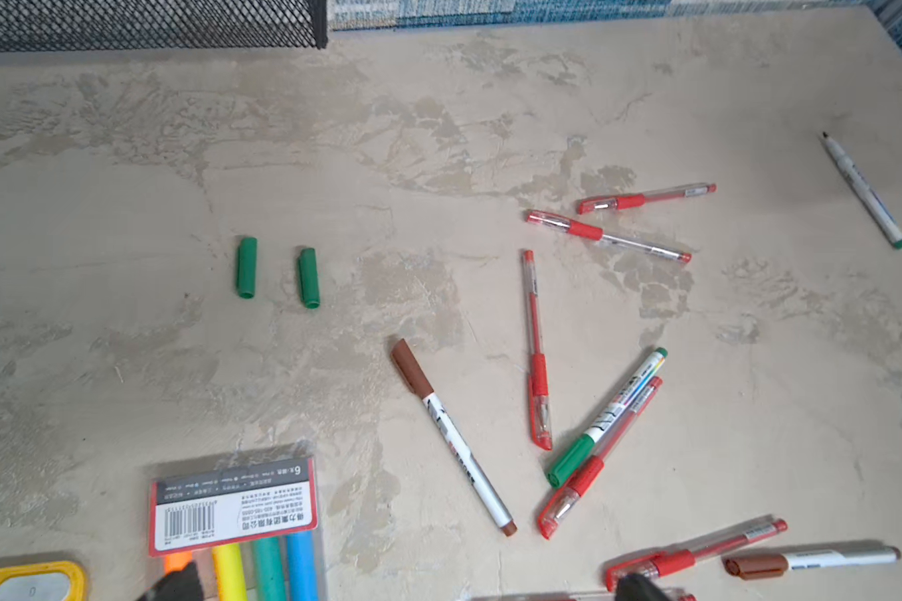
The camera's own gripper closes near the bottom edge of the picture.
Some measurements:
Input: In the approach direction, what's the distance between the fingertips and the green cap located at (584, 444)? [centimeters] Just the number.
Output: 18.7
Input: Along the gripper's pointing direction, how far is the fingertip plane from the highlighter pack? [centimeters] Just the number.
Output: 12.4
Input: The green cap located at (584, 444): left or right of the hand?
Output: right
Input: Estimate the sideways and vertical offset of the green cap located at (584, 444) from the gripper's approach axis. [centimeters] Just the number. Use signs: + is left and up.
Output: [-12.2, -11.0]
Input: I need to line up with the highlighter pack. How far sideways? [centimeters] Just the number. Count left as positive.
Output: 10.0
